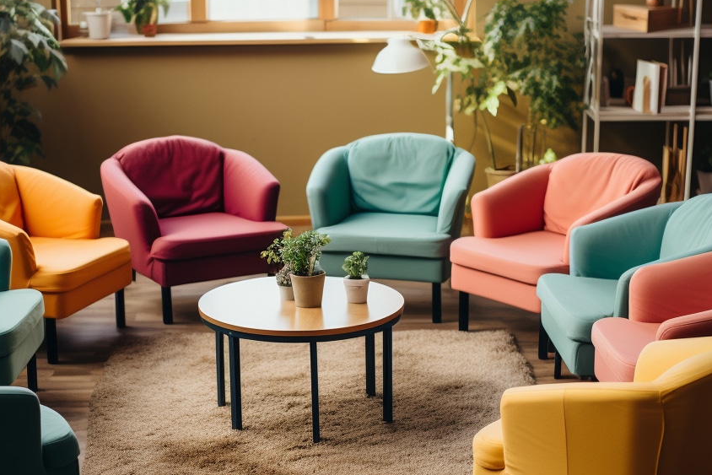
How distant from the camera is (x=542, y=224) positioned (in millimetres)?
5781

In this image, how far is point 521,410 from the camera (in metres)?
3.14

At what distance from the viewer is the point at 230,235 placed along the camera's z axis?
18.4 feet

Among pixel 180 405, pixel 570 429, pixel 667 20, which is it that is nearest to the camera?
pixel 570 429

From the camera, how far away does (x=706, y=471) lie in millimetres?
3101

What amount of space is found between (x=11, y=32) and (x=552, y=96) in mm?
3284

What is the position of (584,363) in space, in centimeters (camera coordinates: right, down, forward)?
(90, 50, 442)

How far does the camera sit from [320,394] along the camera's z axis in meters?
4.77

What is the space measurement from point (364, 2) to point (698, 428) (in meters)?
5.03

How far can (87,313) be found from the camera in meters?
5.87

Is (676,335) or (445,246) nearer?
(676,335)

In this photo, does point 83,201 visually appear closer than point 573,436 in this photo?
No

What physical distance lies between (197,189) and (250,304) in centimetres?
175

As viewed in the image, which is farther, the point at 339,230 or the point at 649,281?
the point at 339,230

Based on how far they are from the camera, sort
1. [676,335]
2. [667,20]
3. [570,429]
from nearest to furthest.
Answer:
[570,429] < [676,335] < [667,20]

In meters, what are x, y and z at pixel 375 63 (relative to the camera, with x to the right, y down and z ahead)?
(0.11, -0.98, 6.34)

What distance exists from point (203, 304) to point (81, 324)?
1.39 metres

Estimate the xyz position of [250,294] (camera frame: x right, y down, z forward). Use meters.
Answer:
(-0.45, 0.24, 4.67)

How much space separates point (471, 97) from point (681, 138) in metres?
1.42

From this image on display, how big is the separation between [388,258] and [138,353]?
1.35 m

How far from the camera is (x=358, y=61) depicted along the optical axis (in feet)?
24.1

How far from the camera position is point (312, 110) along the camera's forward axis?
7.41 meters

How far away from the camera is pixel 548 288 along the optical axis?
188 inches
